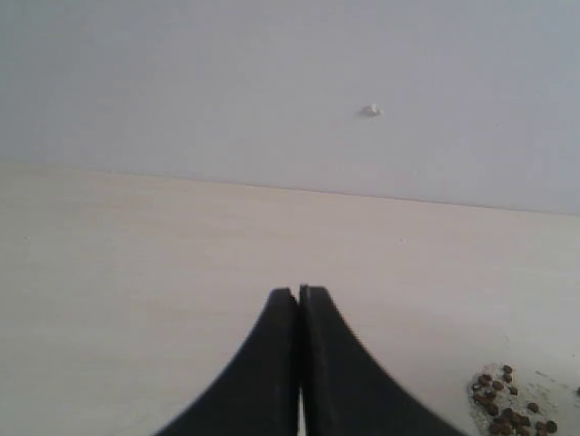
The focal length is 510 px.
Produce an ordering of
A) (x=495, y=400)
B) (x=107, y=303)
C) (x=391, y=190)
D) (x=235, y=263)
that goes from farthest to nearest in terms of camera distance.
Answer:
(x=391, y=190) → (x=235, y=263) → (x=107, y=303) → (x=495, y=400)

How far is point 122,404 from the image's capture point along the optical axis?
0.368m

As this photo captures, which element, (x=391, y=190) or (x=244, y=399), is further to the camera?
(x=391, y=190)

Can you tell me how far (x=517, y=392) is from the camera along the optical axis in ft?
1.391

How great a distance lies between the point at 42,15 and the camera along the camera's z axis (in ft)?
2.002

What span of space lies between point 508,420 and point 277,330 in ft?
1.204

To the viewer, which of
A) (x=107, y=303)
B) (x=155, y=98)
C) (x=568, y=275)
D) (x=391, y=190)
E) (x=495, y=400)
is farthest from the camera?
(x=391, y=190)

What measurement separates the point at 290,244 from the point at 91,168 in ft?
1.048

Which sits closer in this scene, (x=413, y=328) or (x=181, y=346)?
(x=181, y=346)

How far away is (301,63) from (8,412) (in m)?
0.493

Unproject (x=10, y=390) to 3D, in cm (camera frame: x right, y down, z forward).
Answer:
(-19.6, 12.1, 36.9)

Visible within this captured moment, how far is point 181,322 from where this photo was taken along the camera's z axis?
1.482 feet

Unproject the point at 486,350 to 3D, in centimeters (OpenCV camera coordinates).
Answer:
(17.7, 11.9, 46.6)

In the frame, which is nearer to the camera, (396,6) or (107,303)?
(107,303)

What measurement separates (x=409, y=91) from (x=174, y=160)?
338 millimetres

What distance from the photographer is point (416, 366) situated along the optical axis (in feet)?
1.435

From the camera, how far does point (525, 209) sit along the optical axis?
776 mm

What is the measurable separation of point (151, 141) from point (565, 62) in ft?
1.856

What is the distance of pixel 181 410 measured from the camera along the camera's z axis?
0.370 metres

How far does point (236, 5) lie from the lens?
614mm

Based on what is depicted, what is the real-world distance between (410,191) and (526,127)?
18.2cm

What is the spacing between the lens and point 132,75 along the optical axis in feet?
2.133

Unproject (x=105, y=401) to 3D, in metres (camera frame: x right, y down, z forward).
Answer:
(-0.130, 0.129, 0.369)
